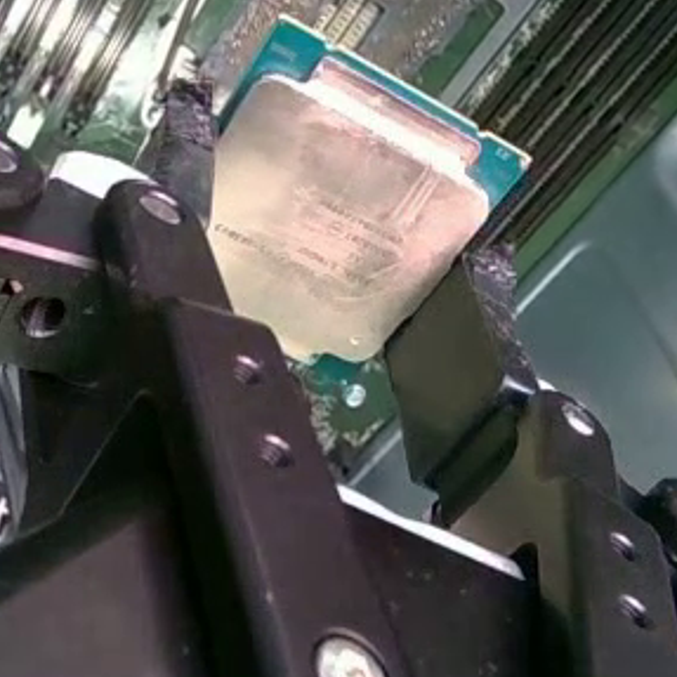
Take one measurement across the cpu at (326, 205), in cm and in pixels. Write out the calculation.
Actual size ≈ 4.3 cm
Edge pixels: (215, 140), (442, 274)
Size in the image = √((442 − 215)² + (274 − 140)²) = 264 px
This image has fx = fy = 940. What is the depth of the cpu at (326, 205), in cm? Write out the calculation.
Depth = focal length × actual size / size in the image = 940 × 4.3 / 264 = 15.3 cm
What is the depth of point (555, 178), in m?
0.261
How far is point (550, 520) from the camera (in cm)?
9.8
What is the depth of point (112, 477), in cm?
8.9
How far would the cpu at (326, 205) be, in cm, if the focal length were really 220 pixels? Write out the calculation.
Depth = focal length × actual size / size in the image = 220 × 4.3 / 264 = 3.6 cm
